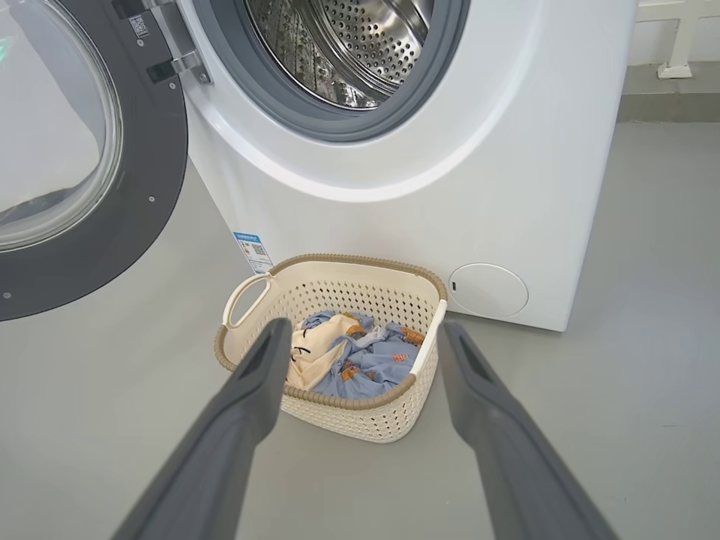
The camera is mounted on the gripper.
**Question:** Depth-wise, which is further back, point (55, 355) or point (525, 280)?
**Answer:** point (55, 355)

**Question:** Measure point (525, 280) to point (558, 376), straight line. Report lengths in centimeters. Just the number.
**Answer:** 13.3

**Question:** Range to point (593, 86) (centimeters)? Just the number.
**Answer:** 29.9

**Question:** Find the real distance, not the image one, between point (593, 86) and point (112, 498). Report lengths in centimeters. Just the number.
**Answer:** 71.6

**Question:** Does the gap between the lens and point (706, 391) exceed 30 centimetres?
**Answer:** Yes

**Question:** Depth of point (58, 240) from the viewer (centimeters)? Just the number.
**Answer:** 42.1

